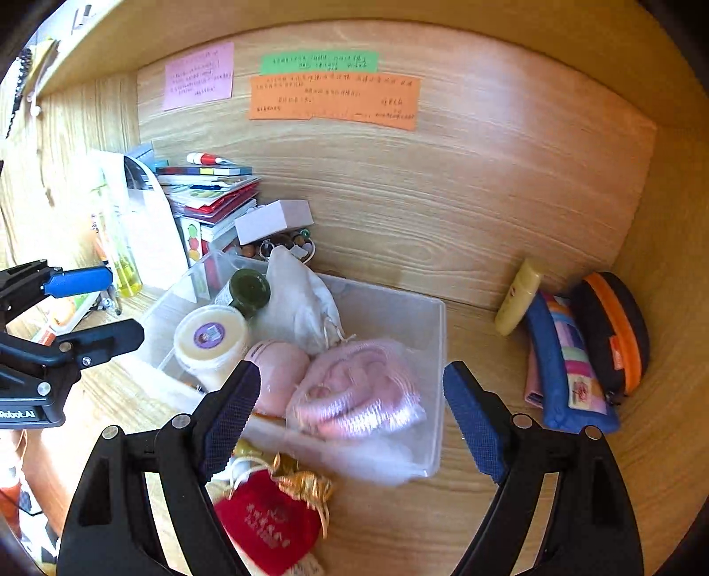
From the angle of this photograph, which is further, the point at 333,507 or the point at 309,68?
the point at 309,68

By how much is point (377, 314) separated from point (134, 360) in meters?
0.230

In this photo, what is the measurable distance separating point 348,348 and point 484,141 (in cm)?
25.8

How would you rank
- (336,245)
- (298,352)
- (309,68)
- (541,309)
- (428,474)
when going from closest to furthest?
(428,474) → (298,352) → (309,68) → (541,309) → (336,245)

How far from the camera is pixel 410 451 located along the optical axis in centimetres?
14.7

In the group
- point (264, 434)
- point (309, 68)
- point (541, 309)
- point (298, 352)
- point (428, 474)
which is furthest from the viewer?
point (541, 309)

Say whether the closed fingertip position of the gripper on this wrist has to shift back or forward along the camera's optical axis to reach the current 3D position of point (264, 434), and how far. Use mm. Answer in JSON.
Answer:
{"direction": "forward", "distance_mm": 24}

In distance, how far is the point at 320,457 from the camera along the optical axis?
6.25 inches

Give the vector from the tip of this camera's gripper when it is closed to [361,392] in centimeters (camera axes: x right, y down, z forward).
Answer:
(0.5, 2.1, 2.4)

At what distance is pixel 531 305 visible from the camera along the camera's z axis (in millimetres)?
282

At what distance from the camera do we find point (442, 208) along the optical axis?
0.987 feet

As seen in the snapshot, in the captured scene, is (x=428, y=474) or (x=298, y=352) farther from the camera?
(x=298, y=352)

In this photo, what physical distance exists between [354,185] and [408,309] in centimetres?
16.5

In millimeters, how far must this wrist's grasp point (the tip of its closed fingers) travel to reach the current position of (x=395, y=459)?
66

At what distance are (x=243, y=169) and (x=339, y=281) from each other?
0.208 m

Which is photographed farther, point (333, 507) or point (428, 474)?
point (333, 507)

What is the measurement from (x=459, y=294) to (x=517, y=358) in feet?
0.398

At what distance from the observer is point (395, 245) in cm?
34.7

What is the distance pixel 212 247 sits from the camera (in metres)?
0.295

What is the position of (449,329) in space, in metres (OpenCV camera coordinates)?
(0.125, 0.045, 0.325)

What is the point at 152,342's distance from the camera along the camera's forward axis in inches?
8.06

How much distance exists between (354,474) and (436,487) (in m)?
0.073

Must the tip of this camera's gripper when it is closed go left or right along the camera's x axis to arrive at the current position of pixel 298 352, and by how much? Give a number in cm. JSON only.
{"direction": "left", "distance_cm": 4.2}

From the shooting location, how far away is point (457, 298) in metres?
0.366

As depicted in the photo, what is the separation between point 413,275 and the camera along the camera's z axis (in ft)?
1.199

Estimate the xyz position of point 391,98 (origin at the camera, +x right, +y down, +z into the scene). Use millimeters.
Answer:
(44, -212, 238)

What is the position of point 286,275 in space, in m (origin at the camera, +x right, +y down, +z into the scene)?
(-0.056, -0.016, 0.236)
